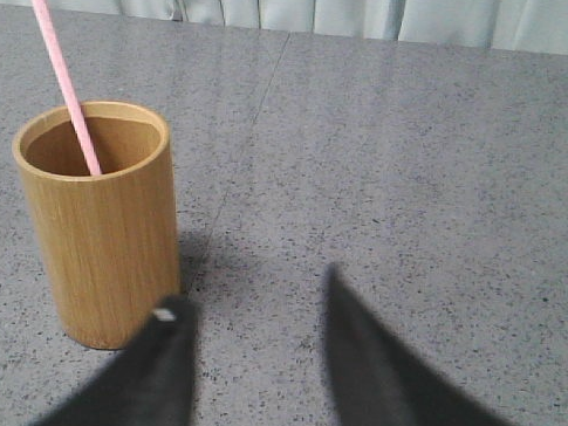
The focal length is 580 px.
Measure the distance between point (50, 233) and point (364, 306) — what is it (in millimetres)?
207

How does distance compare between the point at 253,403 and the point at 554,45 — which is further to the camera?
the point at 554,45

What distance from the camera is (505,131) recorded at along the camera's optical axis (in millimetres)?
579

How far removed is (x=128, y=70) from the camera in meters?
0.645

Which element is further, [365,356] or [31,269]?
[31,269]

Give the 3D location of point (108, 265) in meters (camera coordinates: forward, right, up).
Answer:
(0.312, -0.096, -0.028)

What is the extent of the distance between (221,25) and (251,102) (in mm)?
210

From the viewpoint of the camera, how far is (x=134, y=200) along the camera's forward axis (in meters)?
0.295

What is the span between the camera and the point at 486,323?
391mm

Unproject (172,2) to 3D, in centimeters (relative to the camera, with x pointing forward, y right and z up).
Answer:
(74.4, -14.7, 27.9)

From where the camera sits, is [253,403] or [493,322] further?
[493,322]

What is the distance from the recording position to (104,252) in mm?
306

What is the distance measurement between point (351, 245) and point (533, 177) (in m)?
0.192

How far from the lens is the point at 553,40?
0.712m

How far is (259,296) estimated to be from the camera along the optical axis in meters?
0.396

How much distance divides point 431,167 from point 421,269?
133 mm

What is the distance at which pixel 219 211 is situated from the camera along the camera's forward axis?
46.3 centimetres

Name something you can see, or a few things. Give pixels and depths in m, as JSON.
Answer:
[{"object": "bamboo holder", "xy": [105, 228], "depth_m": 0.297}]
